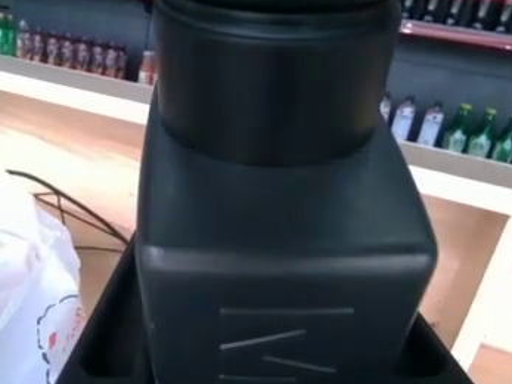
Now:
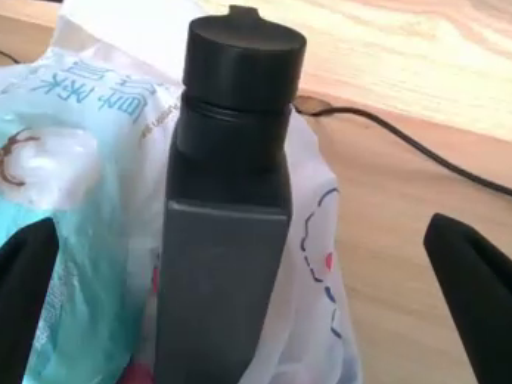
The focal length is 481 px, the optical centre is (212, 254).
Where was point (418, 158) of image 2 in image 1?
hidden
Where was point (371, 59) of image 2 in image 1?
hidden
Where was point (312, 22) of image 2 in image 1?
hidden
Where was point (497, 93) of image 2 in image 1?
hidden
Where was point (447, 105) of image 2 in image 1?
hidden
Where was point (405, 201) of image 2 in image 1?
hidden
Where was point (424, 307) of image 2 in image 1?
out of view
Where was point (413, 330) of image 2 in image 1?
out of view
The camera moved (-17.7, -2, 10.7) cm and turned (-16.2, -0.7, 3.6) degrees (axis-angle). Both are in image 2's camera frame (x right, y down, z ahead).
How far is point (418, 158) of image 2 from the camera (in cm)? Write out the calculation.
In image 1: hidden, so can't triangulate
Estimated depth ≈ 38.6 cm
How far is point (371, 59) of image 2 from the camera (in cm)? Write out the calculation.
In image 1: hidden, so can't triangulate
Estimated depth ≈ 46.8 cm
